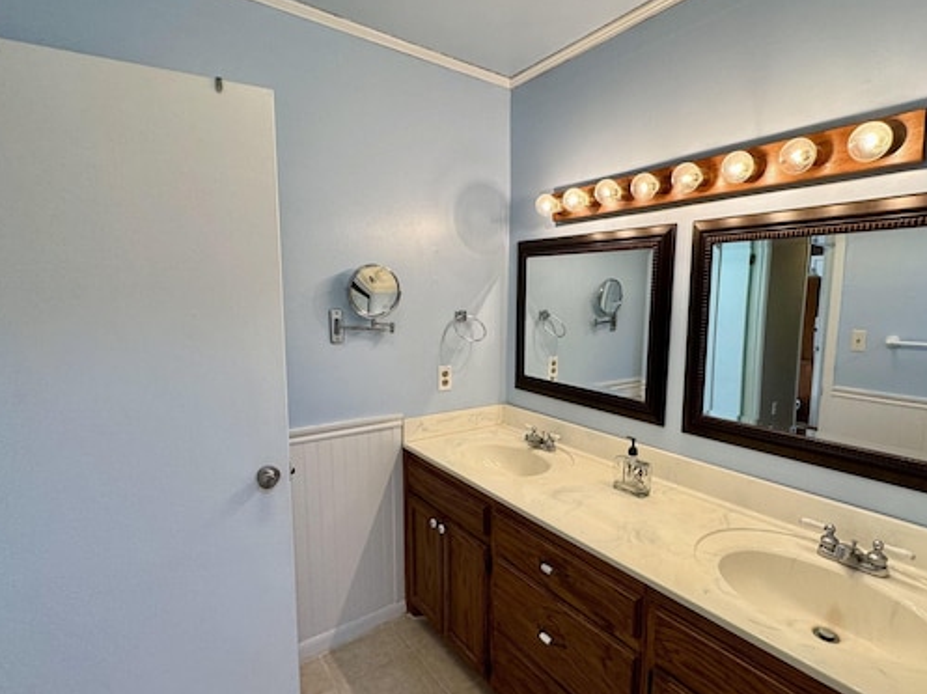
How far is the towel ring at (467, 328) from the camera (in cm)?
240.9
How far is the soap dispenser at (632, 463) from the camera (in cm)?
170.8
